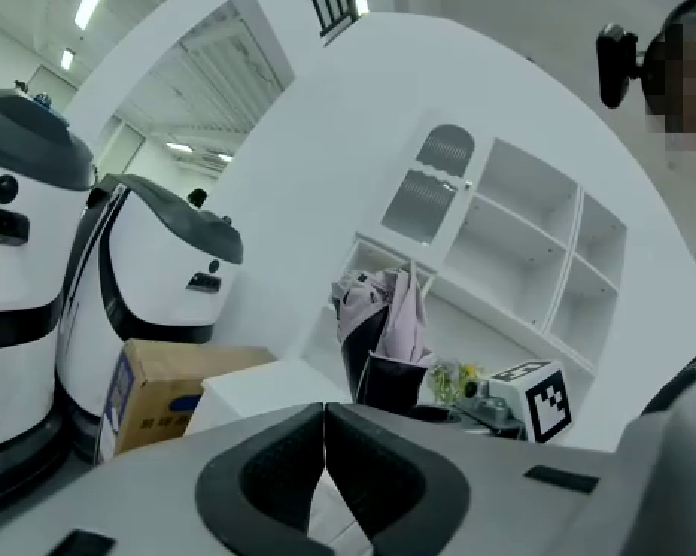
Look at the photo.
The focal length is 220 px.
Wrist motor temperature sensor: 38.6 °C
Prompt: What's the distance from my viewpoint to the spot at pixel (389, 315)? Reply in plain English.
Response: Approximately 18.5 cm.

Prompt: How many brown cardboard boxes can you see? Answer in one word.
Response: One

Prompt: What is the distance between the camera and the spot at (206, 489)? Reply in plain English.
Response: Its depth is about 3.4 cm.

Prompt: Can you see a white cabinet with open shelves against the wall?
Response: Yes, there is a white cabinet with open shelves against the wall.

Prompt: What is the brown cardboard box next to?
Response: The cardboard box is next to a white and dark grey machine.

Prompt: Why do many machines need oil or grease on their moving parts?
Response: Oil or grease reduces friction and wear between the moving parts.

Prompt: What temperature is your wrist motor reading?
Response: 38.6 °C

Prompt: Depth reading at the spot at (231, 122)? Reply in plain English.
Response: The camera is 294.9 cm from the spot at (231, 122).

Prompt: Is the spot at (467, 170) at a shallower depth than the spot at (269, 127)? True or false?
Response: True

